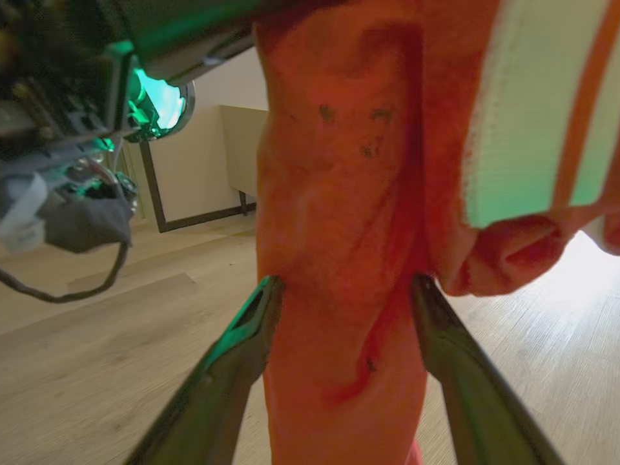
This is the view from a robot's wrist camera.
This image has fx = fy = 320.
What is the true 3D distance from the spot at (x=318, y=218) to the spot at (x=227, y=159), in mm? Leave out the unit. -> 1467
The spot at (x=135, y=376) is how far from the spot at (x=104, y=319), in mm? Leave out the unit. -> 257
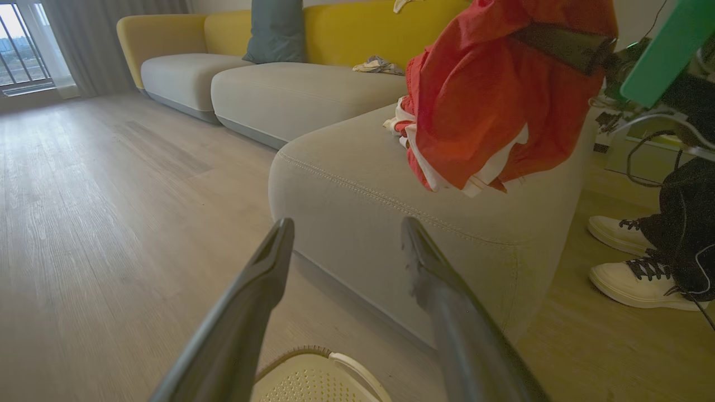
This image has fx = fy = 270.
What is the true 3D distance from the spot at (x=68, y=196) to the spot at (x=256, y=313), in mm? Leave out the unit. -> 1496
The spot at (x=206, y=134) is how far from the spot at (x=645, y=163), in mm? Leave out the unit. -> 2299
